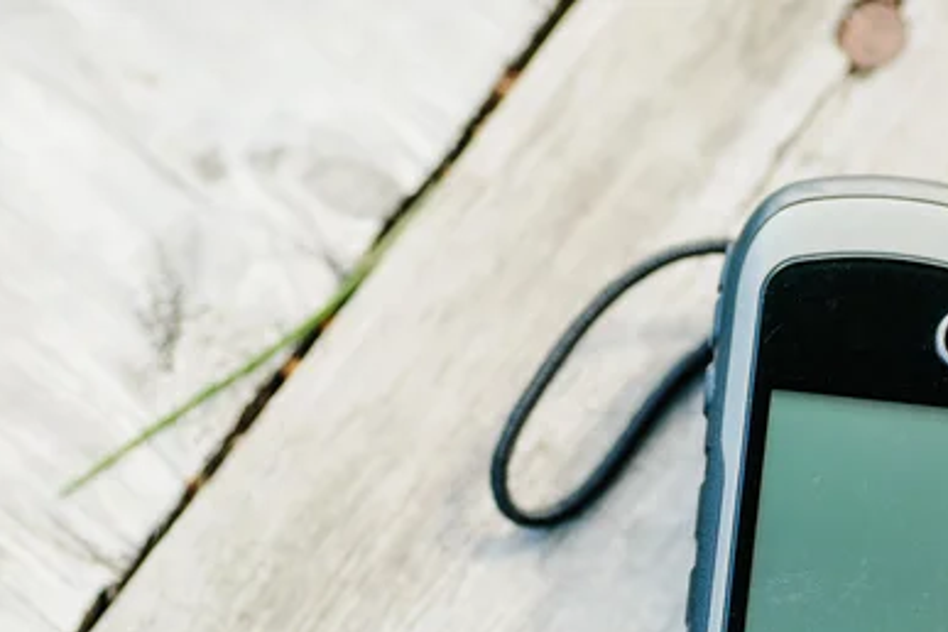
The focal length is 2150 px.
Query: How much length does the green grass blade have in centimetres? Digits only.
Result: 8.3
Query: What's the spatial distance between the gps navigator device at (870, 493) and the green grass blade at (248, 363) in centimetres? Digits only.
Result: 11.9
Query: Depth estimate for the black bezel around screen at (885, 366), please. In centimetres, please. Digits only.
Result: 34.7
